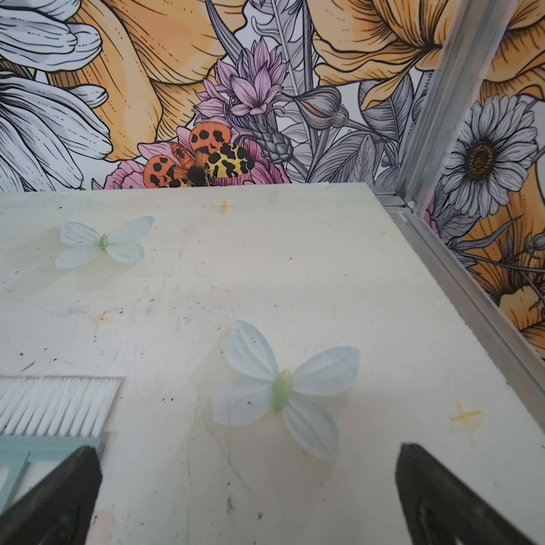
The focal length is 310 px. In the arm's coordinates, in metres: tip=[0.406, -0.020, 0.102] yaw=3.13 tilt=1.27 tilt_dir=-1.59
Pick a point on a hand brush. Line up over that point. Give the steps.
Hand brush: pixel (22, 421)
Going straight down, the gripper lands at: (244, 532)
Error right in the image ≈ -0.145 m
Error up in the image ≈ 0.056 m
Image right, in the arm's axes = (cos(yaw), sin(yaw)) = (cos(3.13), sin(3.13)) = (-1.000, 0.012)
Image up, in the arm's axes = (-sin(yaw), cos(yaw)) = (-0.012, -1.000)
Move = error right × image right + error up × image up = -0.145 × (-1.000, 0.012) + 0.056 × (-0.012, -1.000) = (0.144, -0.058) m
Target = tip + move = (0.406, -0.020) + (0.144, -0.058) = (0.550, -0.078) m
Length of the move = √(0.144² + (-0.058)²) = 0.155 m
Lined up before moving (within 0.02 m)? 0.155 ≥ 0.02, so no
